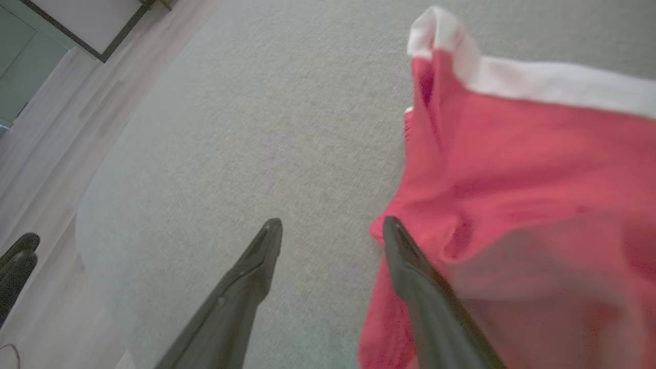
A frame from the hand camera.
measured depth of pixel (x=518, y=23) (mm): 167
pixel (x=562, y=22) depth (from camera) (mm): 155
pixel (x=120, y=71) vs pixel (x=305, y=307) farther: pixel (x=120, y=71)
distance pixel (x=518, y=23) to pixel (x=562, y=22) (mm): 26
shallower of pixel (x=364, y=56) and pixel (x=297, y=281): pixel (x=297, y=281)
pixel (x=344, y=350) distance to camera (mm): 140
pixel (x=344, y=350) → pixel (x=305, y=307) length (mm): 34
